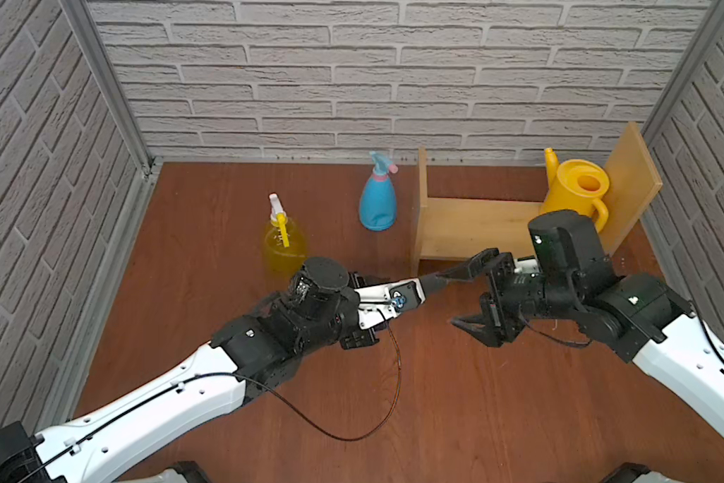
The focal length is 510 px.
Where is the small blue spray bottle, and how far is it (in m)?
(377, 205), 1.054 m
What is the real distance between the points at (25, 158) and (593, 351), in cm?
103.1
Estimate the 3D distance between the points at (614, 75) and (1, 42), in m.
1.124
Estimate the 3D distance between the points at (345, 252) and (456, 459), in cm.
44.2
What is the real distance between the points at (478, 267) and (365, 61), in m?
0.573
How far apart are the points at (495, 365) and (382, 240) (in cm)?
34.2
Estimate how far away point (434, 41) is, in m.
1.022
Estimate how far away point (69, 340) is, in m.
0.978
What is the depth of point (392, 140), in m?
1.218
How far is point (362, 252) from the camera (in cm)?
107.4
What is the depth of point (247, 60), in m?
1.060
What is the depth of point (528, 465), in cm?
81.6
